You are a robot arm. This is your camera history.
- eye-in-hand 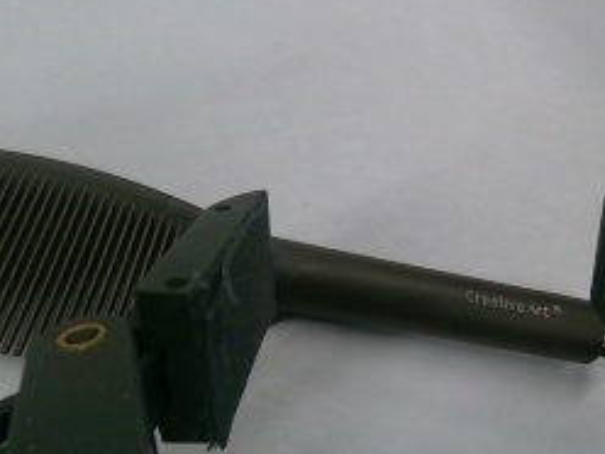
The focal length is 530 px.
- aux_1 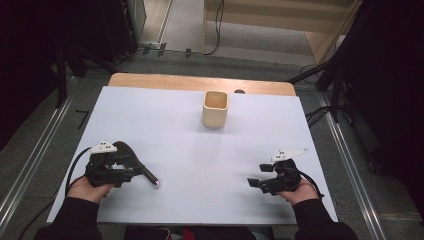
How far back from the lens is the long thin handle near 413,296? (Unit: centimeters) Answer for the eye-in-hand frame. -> ~15 cm.
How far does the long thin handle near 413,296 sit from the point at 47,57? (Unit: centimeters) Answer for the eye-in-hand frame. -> ~14 cm.
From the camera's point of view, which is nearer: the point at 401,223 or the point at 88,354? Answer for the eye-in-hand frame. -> The point at 88,354.
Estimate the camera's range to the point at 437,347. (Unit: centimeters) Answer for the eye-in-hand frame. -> ~15 cm.
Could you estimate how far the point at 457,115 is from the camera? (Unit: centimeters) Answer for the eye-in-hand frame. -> ~20 cm.
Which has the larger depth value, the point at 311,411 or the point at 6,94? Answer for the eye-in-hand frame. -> The point at 6,94.
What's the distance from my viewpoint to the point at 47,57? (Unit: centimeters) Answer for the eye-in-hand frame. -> ~18 cm.
